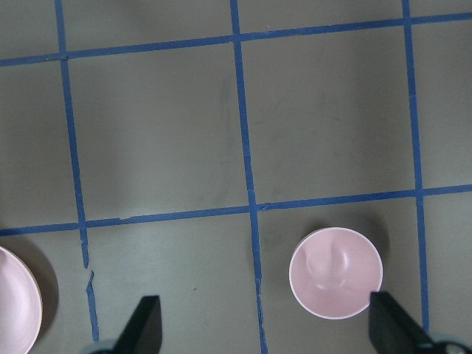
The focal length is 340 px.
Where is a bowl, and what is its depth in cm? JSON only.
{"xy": [335, 272], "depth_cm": 48.5}
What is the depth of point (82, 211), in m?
0.486
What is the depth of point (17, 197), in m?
0.485
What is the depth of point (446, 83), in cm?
47.3
